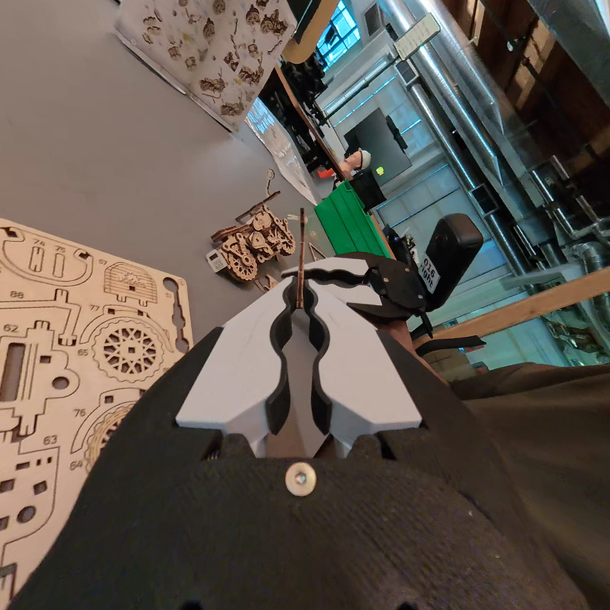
Of the green bin at (343,221) and the point at (456,328), the more distant from the viewpoint is the point at (456,328).
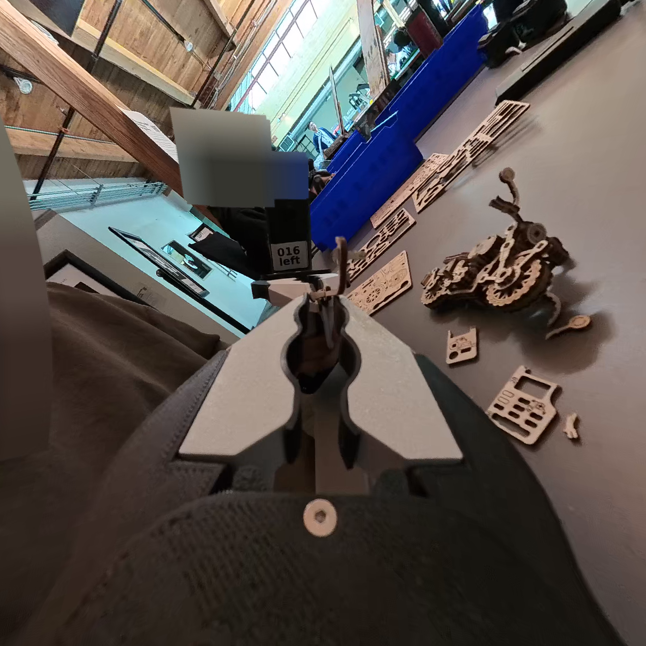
Of the blue bin at (368,173) and the point at (637,584), the more distant from the viewpoint is the blue bin at (368,173).
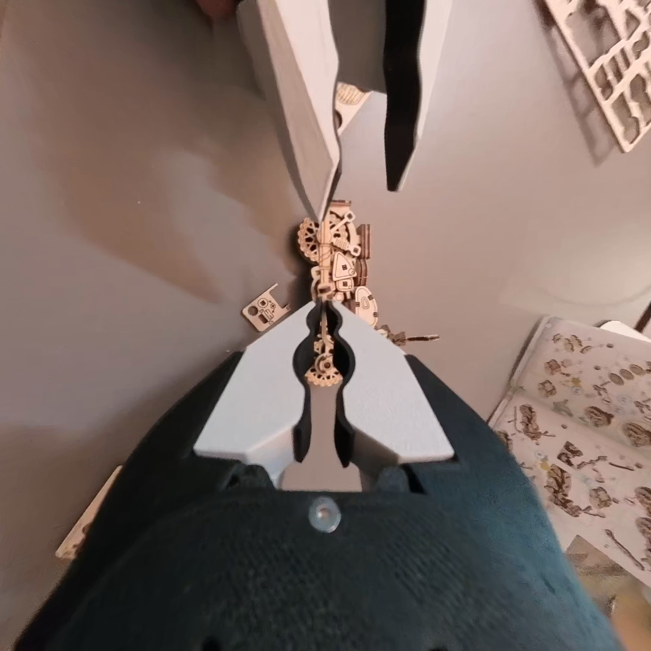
Of the model at (347,268) and the larger fret sheet at (606,63), the more distant from the viewpoint is the larger fret sheet.
